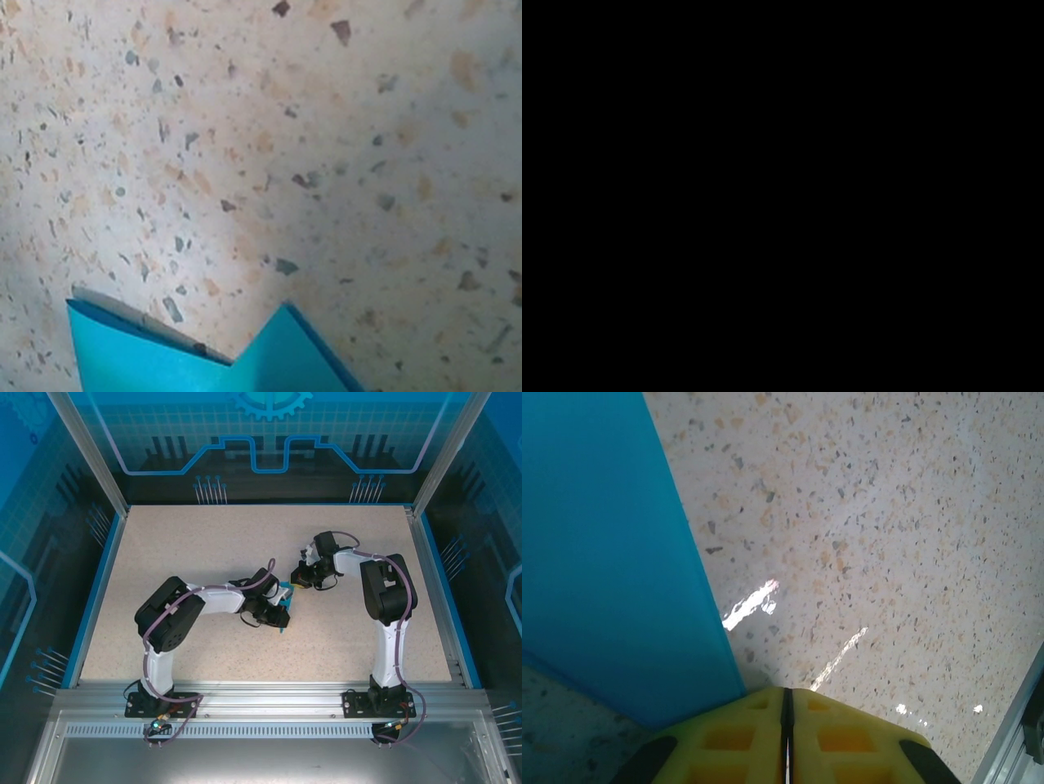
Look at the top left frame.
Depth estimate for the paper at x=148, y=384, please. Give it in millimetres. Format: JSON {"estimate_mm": 112}
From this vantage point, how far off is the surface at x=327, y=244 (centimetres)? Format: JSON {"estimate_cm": 7.7}
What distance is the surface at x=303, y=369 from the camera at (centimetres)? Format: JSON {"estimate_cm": 8.4}
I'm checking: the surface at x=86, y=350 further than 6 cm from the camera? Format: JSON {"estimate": true}
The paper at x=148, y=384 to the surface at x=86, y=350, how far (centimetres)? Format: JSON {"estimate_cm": 1.9}
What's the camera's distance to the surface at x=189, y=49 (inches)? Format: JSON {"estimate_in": 3.3}
